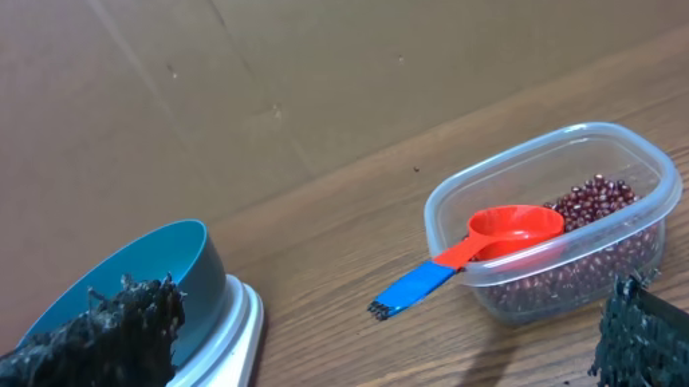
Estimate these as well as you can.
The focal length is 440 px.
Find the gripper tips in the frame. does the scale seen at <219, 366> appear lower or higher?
lower

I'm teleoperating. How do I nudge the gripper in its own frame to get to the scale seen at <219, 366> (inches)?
left by 5.6 in, down by 9.1 in, forward by 6.5 in

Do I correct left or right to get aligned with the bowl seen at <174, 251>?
left

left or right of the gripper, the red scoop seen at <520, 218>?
right

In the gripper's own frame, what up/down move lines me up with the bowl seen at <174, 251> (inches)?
down by 8.1 in

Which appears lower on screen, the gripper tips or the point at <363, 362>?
the point at <363, 362>

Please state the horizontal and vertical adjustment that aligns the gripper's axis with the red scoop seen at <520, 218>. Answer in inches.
right by 3.5 in, down by 4.4 in

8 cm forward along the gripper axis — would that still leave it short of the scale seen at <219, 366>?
yep

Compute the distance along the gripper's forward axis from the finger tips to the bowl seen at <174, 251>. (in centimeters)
around 27.6 cm

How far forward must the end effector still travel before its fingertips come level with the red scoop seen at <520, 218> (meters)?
around 0.195 m

